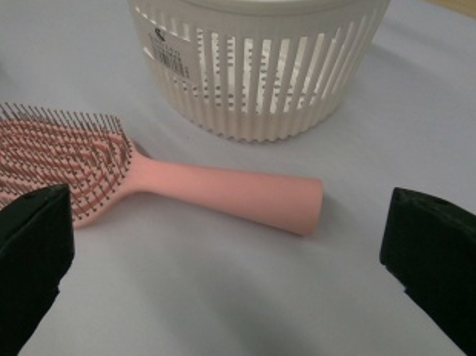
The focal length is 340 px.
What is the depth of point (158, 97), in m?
0.25
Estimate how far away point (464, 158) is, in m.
0.20
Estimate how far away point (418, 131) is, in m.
0.21
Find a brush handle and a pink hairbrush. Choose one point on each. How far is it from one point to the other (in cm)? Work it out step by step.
Brush handle: pixel (275, 200), depth ≈ 17.0 cm
Pink hairbrush: pixel (16, 148), depth ≈ 21.6 cm
Offset in the image plane ≈ 16.0 cm
Depth offset = 21.6 − 17.0 = 4.6 cm
Straight-line distance = √(offset in the image plane² + depth offset²) = √(16.0² + 4.6²) = 16.6 cm
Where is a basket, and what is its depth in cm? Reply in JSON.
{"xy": [255, 49], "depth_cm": 15.2}
